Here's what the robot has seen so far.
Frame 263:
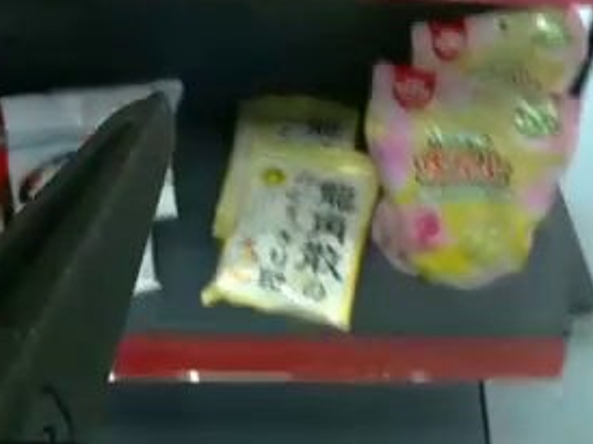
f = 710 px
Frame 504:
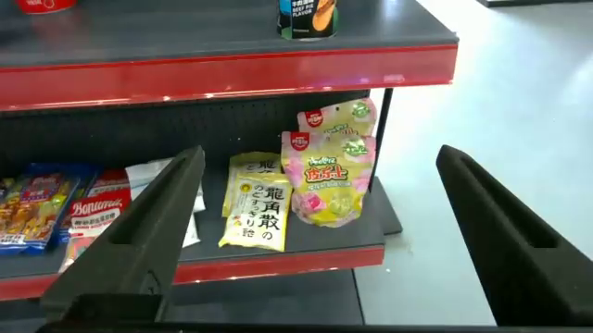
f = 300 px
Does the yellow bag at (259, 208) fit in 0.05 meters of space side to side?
no

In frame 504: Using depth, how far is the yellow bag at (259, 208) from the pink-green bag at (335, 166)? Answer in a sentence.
The pink-green bag at (335, 166) lies at a distance from the yellow bag at (259, 208) of about 0.192 meters.

